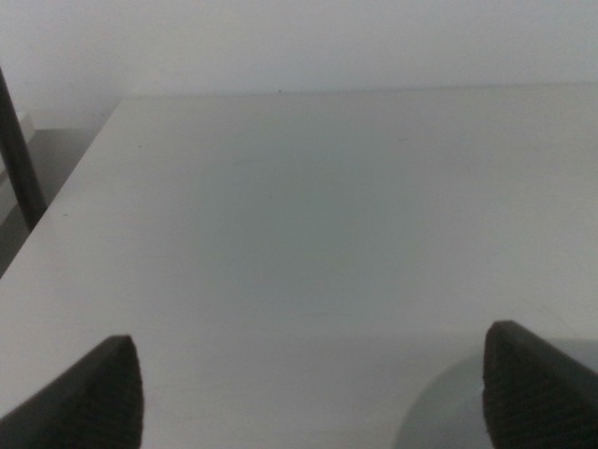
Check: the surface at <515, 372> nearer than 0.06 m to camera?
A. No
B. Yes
A
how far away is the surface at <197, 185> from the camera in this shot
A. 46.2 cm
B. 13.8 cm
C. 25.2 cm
A
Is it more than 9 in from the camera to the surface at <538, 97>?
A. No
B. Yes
B
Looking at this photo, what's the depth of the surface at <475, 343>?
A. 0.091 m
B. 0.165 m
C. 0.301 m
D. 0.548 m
C
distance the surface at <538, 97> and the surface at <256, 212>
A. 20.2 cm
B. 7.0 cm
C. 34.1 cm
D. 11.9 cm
C
